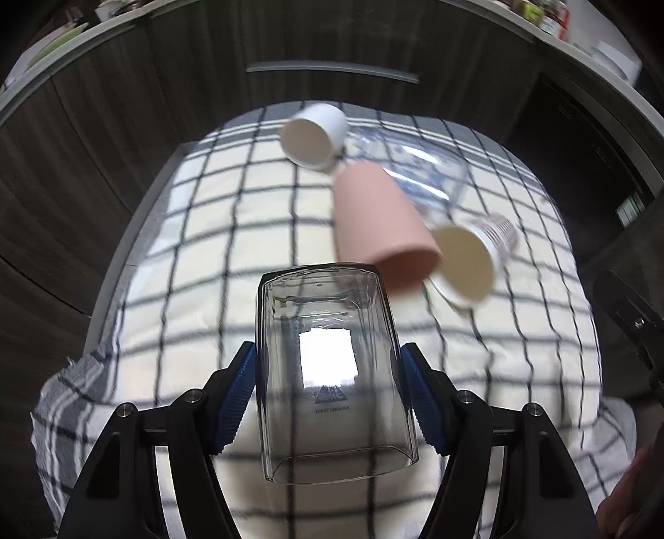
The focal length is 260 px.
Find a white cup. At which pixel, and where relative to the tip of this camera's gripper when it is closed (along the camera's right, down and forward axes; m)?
[316, 133], offset (-0.014, -0.187, 0.100)

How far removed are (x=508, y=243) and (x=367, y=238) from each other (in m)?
0.130

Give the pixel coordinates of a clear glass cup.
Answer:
(332, 373)

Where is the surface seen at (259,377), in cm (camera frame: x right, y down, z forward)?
(-2.9, 4.0, 9.8)

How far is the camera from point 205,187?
260 mm

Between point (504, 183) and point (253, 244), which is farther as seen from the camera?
point (504, 183)

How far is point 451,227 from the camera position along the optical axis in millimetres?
178

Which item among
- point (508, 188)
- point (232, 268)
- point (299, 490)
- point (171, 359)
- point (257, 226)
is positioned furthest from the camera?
point (508, 188)

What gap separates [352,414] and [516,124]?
1.070 meters

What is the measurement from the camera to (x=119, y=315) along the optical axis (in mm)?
188

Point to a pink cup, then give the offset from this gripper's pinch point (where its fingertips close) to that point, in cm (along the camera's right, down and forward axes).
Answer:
(382, 224), offset (3.5, -7.2, 3.2)

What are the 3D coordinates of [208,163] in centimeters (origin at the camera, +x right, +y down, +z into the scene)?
(-15.8, -15.5, 28.1)

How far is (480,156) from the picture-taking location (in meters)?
0.321

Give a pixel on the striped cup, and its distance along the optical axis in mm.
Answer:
(477, 257), 167 mm

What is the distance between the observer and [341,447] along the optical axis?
0.266 feet

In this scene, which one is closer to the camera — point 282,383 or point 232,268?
point 282,383

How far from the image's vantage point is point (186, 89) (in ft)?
2.166

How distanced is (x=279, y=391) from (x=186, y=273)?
0.563 ft

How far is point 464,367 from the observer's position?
18.6cm

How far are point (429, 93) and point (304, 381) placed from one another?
3.150 feet

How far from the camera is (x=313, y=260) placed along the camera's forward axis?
224 mm

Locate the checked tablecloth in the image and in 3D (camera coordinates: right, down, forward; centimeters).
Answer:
(199, 265), at (-12.0, -1.4, 21.5)
